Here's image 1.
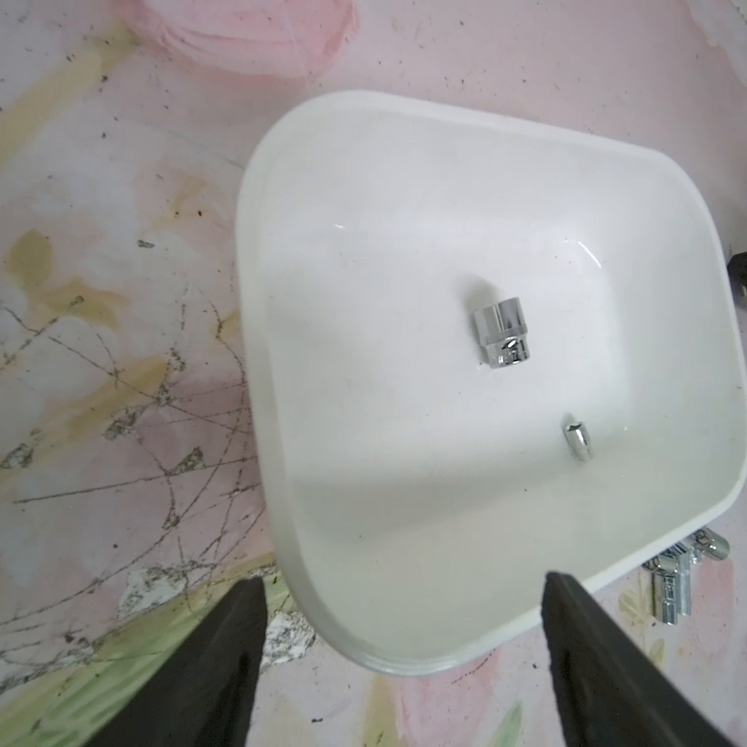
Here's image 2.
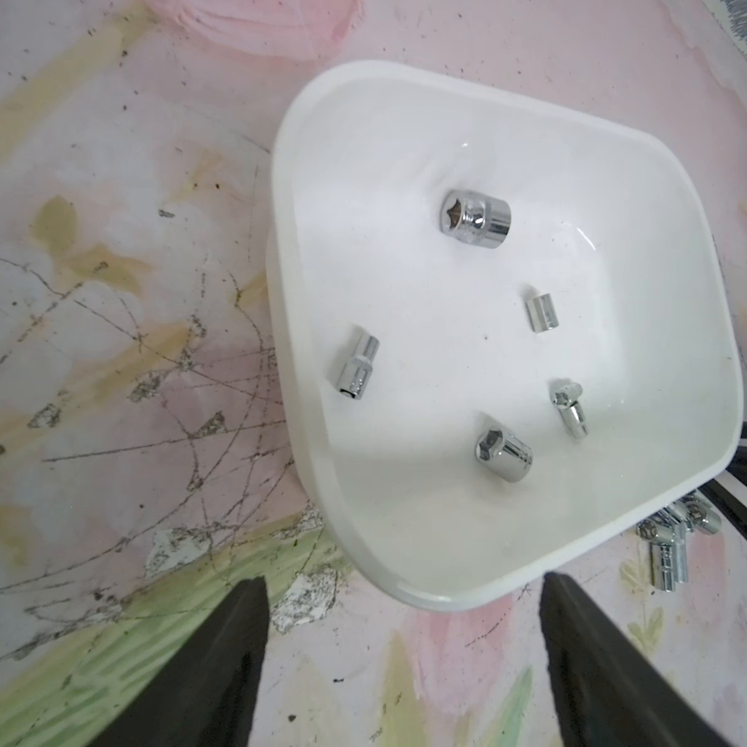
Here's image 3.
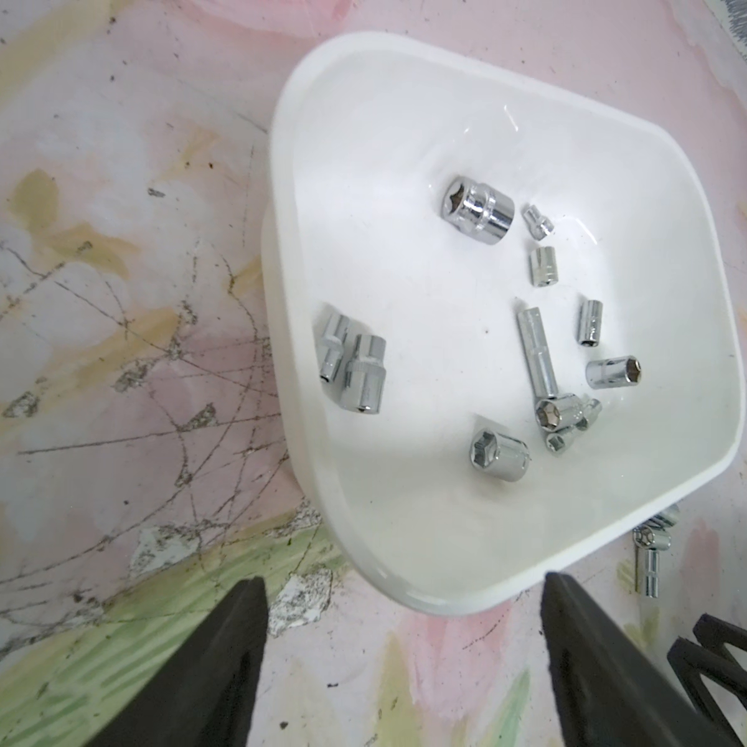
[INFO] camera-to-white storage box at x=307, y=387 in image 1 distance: 17.4 centimetres
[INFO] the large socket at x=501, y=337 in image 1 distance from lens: 21.1 centimetres
